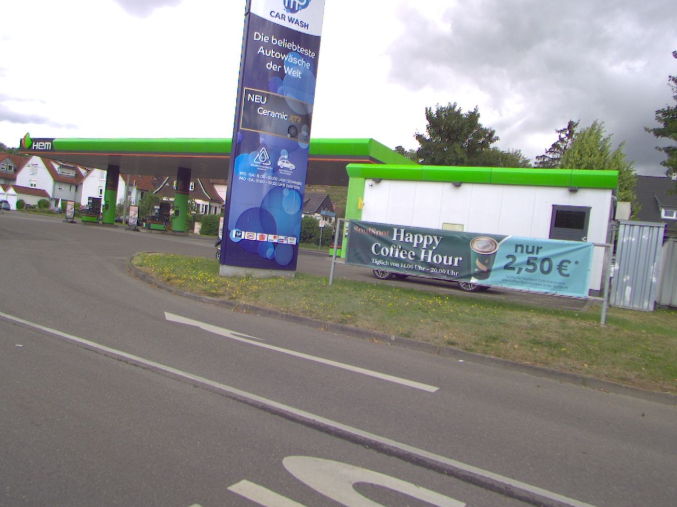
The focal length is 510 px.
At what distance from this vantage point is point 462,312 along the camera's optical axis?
10008 millimetres

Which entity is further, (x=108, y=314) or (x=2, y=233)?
(x=2, y=233)

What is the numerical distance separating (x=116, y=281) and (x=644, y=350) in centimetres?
1051

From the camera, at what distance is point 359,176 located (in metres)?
23.0

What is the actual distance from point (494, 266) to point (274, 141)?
602 cm

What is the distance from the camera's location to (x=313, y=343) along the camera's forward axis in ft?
25.8

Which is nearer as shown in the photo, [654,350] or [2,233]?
[654,350]

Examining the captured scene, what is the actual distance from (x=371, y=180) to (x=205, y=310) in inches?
573

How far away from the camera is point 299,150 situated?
1321 centimetres

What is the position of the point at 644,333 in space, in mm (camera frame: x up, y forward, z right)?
(-1328, 9218, 5259)

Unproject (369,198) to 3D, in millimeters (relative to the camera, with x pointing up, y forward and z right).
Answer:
(2359, 22959, 1343)

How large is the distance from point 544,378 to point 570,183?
1355 cm

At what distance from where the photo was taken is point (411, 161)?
27144 millimetres

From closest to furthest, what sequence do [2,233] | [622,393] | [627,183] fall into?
[622,393]
[2,233]
[627,183]

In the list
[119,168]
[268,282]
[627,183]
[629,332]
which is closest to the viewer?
[629,332]

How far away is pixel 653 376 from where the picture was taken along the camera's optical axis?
23.9 feet

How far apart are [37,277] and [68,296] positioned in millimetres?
2175

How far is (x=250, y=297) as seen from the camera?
10635 millimetres

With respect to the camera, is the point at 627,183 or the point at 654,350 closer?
the point at 654,350

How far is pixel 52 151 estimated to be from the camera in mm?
34300

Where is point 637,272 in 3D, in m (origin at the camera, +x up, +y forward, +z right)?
(-0.45, 13.10, 7.31)

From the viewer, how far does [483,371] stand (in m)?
7.40

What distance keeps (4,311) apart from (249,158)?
21.6 feet
